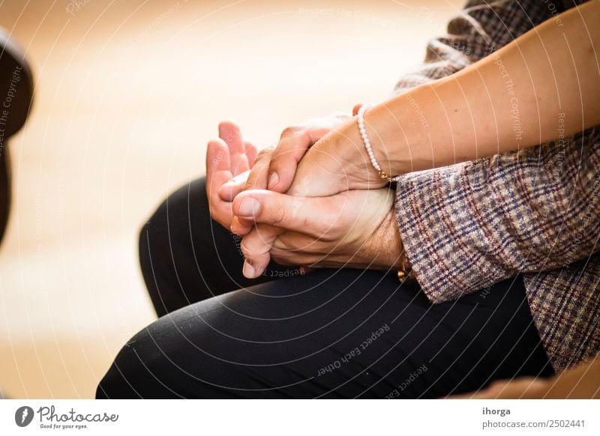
The pearl bracelet, length end to end?
(1) 0.8 centimeters (2) 1.6 centimeters (3) 7.1 centimeters (4) 3.4 centimeters

3

What's the camera depth reading for the jacket cuff?
(1) 80.3 centimeters (2) 47.7 centimeters (3) 135.2 centimeters (4) 28.3 centimeters

1

